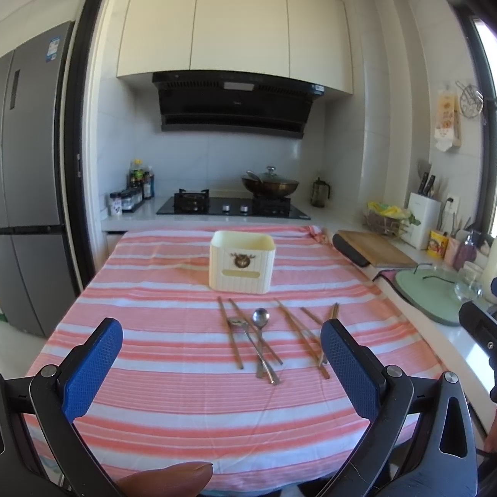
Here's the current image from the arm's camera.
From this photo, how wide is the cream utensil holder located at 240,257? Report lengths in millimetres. 156 millimetres
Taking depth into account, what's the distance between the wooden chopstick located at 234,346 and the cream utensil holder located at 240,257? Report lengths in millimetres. 214 millimetres
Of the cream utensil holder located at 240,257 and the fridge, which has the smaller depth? The cream utensil holder
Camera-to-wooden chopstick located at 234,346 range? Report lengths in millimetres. 430 millimetres
